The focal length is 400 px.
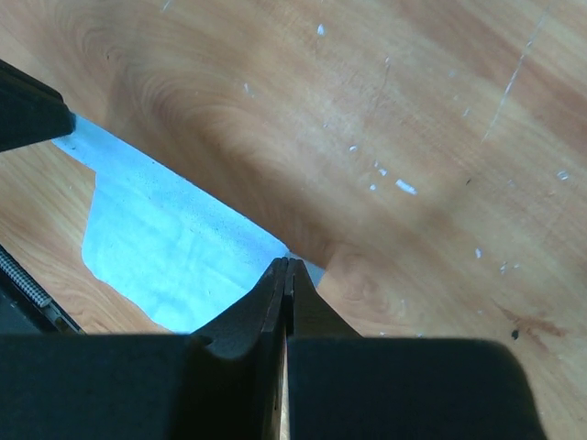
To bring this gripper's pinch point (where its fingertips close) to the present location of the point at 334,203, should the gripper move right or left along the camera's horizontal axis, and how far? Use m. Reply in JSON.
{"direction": "right", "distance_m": 0.019}

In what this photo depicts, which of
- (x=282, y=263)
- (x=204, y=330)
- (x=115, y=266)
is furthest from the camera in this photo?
(x=115, y=266)

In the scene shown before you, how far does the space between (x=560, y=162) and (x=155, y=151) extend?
17.7 cm

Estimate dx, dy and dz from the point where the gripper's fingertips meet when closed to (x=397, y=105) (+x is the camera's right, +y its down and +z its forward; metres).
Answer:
(0.042, -0.063, 0.001)

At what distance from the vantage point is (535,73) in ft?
0.426

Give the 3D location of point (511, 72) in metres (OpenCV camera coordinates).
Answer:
(0.075, -0.051, 0.132)

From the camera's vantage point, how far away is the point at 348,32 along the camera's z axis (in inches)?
5.91

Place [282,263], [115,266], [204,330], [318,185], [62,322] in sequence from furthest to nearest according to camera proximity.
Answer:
1. [62,322]
2. [115,266]
3. [318,185]
4. [282,263]
5. [204,330]

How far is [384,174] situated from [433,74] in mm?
41

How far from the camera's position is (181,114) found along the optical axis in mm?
189

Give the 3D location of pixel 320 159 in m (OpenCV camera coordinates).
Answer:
(0.012, -0.026, 0.168)

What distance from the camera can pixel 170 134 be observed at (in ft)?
0.639

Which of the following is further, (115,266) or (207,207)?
(115,266)

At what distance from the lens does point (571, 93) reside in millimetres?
127

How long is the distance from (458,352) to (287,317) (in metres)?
0.068

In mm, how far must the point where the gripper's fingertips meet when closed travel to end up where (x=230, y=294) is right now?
66

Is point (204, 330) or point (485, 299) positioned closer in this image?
point (204, 330)

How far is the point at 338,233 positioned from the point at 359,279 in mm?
23

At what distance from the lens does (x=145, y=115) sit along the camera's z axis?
198mm

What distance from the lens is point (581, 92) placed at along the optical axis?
126 millimetres

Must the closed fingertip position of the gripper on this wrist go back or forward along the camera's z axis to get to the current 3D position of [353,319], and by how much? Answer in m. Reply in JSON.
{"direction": "forward", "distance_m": 0.033}

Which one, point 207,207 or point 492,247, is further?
point 207,207

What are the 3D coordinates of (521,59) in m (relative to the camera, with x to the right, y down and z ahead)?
(0.077, -0.055, 0.130)

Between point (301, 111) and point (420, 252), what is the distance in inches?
3.03

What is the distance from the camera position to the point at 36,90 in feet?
0.463

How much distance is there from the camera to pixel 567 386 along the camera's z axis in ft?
0.499

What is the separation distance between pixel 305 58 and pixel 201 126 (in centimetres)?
6.0
